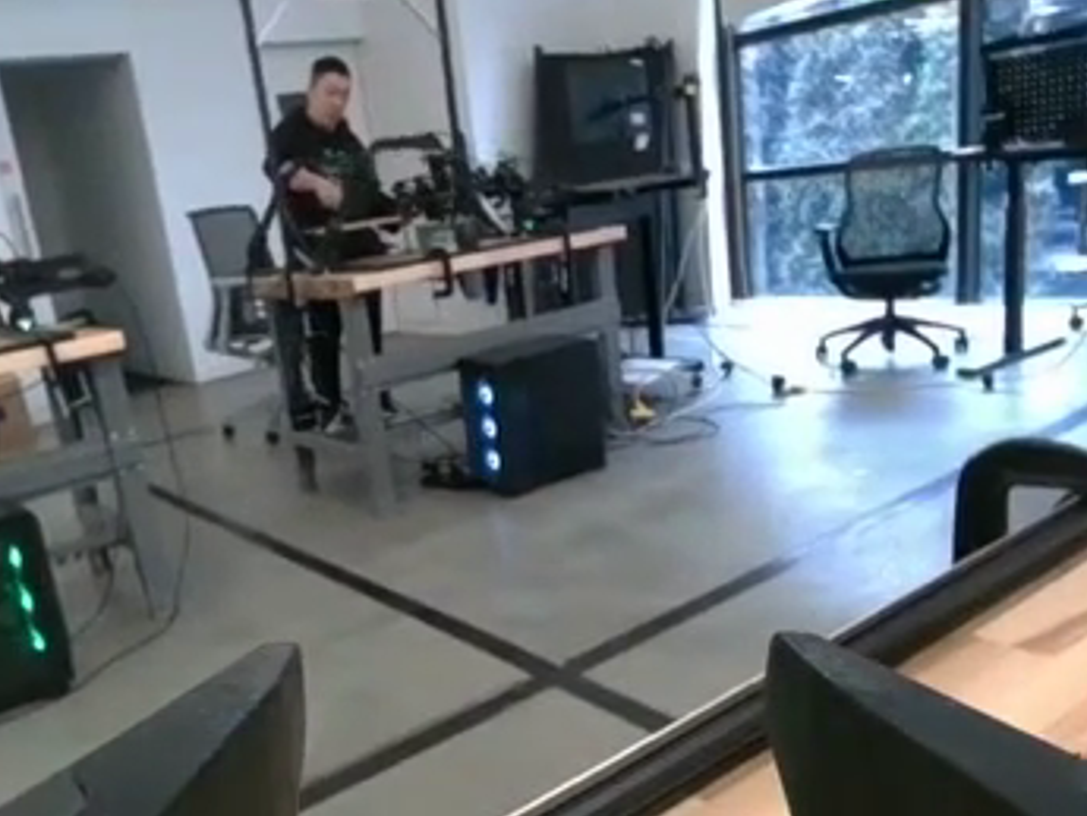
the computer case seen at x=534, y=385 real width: 51cm.
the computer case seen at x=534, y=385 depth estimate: 351cm.
